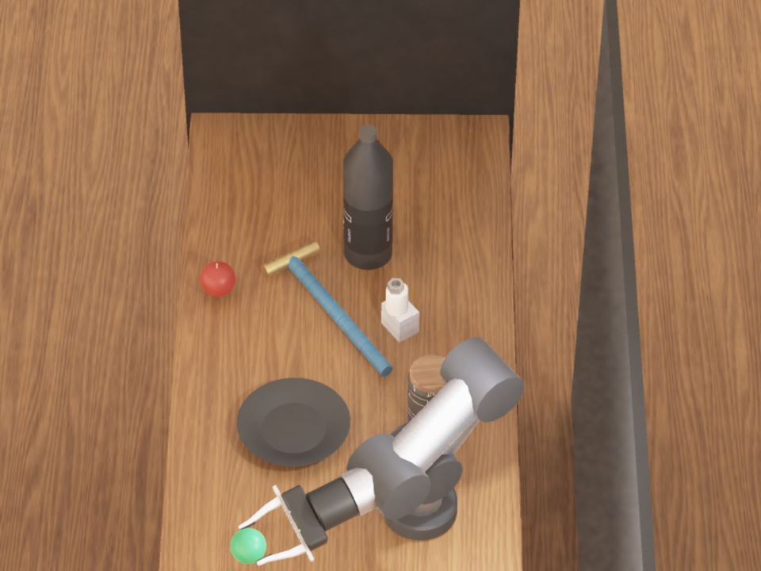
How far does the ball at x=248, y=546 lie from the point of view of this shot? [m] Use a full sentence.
In camera coordinates, the ball at x=248, y=546 has a depth of 4.54 m.
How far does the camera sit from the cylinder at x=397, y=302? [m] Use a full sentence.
In camera coordinates, the cylinder at x=397, y=302 has a depth of 5.00 m.
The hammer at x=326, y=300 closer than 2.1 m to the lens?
No
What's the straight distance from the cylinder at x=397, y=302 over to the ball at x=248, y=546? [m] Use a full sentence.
A straight line from the cylinder at x=397, y=302 to the ball at x=248, y=546 would be 0.64 m long.
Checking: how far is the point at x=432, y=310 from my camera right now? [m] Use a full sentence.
The range from the camera to the point at x=432, y=310 is 5.11 m.
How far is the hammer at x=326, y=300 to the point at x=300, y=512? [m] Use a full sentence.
The Euclidean distance from the hammer at x=326, y=300 to the point at x=300, y=512 measures 0.62 m.
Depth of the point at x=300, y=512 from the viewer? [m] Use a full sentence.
The distance between the lens and the point at x=300, y=512 is 4.57 m.
